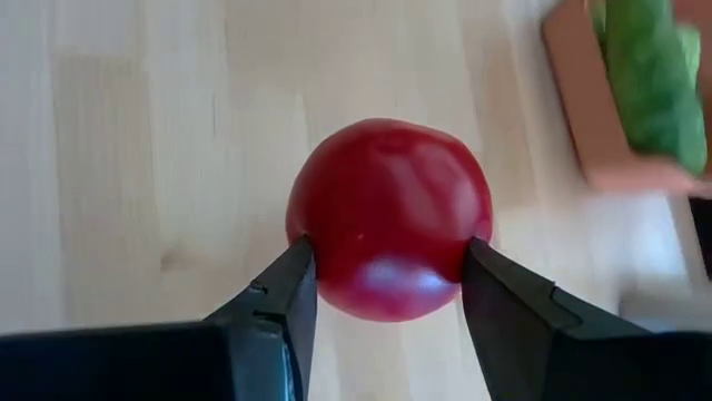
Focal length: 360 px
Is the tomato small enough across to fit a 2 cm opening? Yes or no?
No.

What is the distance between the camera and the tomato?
9.7 cm.

